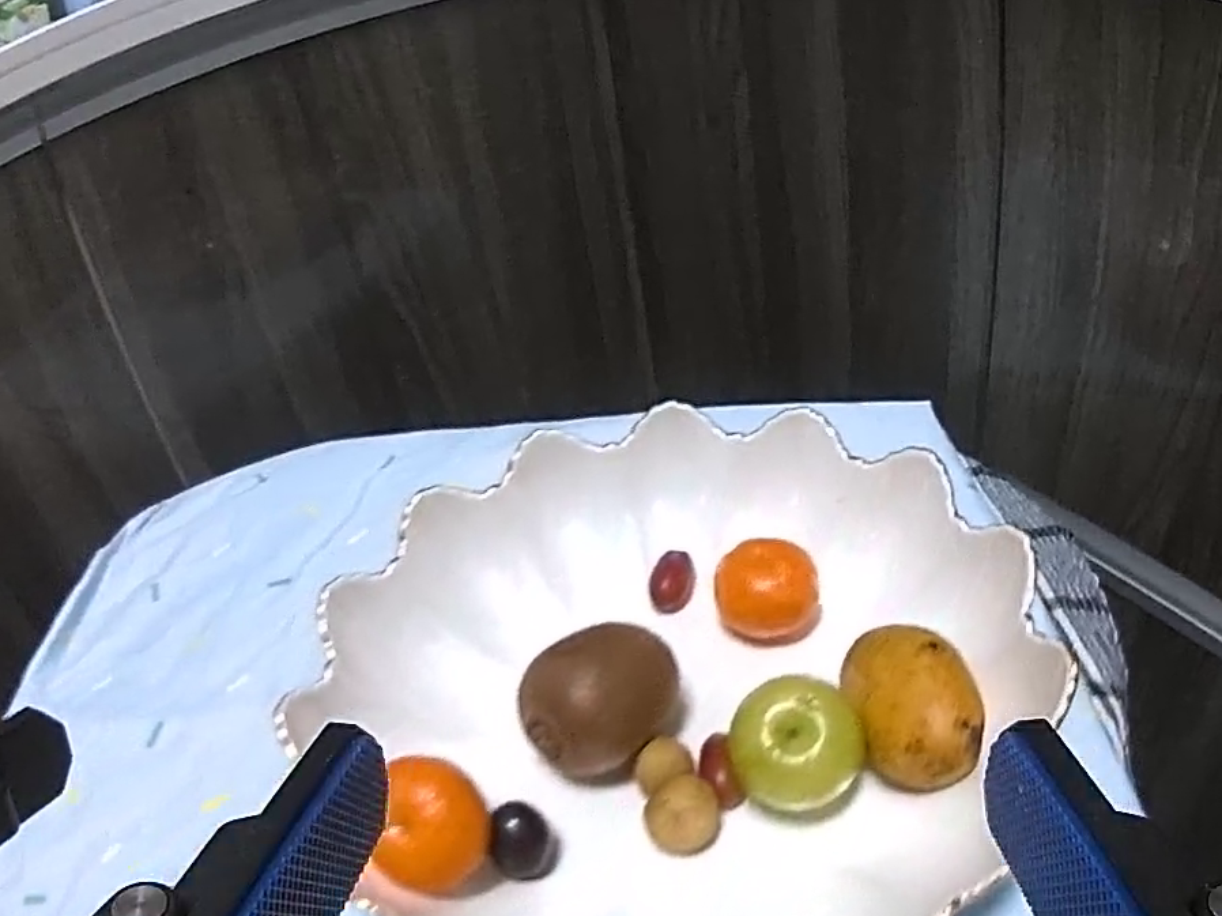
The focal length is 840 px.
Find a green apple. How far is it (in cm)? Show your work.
Position in the image: (792, 741)
Endpoints: (727, 740), (864, 754)
Size in pixels = √((864 − 727)² + (754 − 740)²) = 138 px
Actual size ≈ 4.8 cm
Depth = focal length × actual size / size in pixels = 840 × 4.8 / 138 = 29.2 cm
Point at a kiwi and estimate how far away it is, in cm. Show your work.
Position in the image: (600, 697)
Endpoints: (537, 751), (666, 643)
Size in pixels = √((666 − 537)² + (751 − 643)²) = 168 px
Actual size ≈ 6.3 cm
Depth = focal length × actual size / size in pixels = 840 × 6.3 / 168 = 31.5 cm
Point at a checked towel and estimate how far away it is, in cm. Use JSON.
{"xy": [1071, 592], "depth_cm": 36.9}
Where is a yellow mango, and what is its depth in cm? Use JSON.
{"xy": [911, 704], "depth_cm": 27.8}
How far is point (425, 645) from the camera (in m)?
0.352
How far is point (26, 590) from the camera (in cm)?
52.6
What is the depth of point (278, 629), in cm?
40.9
